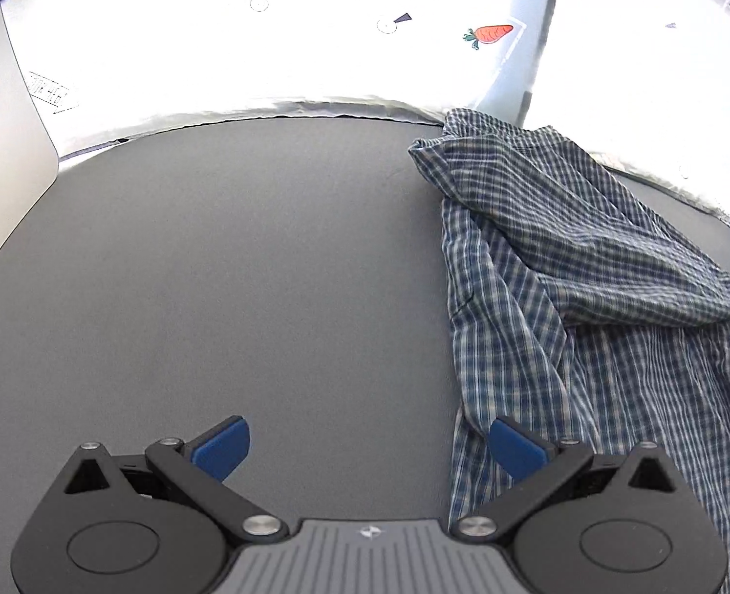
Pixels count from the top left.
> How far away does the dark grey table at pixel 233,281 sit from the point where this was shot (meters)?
0.298 meters.
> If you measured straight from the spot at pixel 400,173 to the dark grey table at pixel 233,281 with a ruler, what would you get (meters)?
0.229 meters.
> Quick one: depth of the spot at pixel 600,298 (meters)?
0.242 meters.
